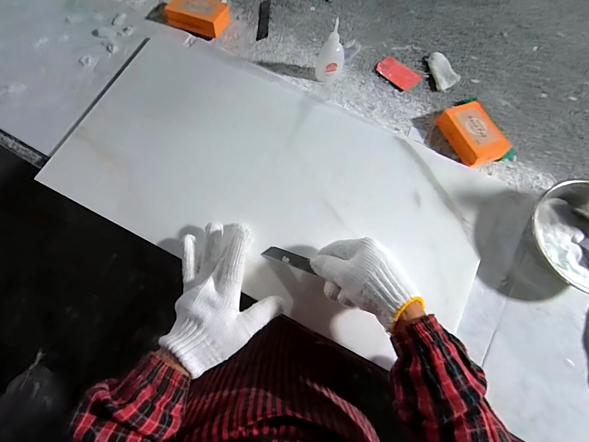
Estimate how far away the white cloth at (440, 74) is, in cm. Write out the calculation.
Edge pixels: (429, 55), (451, 86)
True size ≈ 6.6 cm
Apparent size = sqrt((451 - 429)^2 + (86 - 55)^2) = 38 px
Focal length ≈ 310 px
Distance from the camera = focal length * true size / apparent size = 310 * 6.6 / 38 = 53.8 cm
